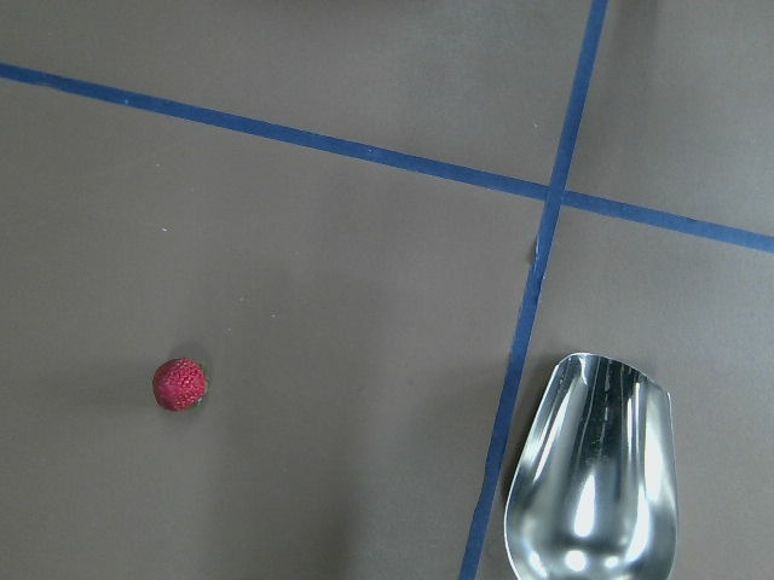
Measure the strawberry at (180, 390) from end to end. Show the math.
Actual span ~ 3.1 cm
Edge pixels: (176, 359), (183, 409)
Span in pixels = sqrt((183 - 176)**2 + (409 - 359)**2) = 50 px
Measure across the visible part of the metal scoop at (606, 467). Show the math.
Actual span ~ 9.2 cm
Edge pixels: (518, 467), (674, 467)
Span in pixels = 674 - 518 = 156 px
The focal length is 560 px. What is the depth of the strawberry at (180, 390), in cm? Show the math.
Distance from the camera = focal length * actual span / span in pixels = 560 * 3.1 / 50 = 34.7 cm
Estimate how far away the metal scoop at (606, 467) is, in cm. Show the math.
Distance from the camera = focal length * actual span / span in pixels = 560 * 9.2 / 156 = 33.0 cm
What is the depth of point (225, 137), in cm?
36.6
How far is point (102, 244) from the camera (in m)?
0.36
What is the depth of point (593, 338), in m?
0.35
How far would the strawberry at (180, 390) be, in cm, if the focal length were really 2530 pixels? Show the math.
Distance from the camera = focal length * actual span / span in pixels = 2530 * 3.1 / 50 = 156.9 cm
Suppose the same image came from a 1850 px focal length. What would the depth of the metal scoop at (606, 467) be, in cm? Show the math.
Distance from the camera = focal length * actual span / span in pixels = 1850 * 9.2 / 156 = 109.1 cm
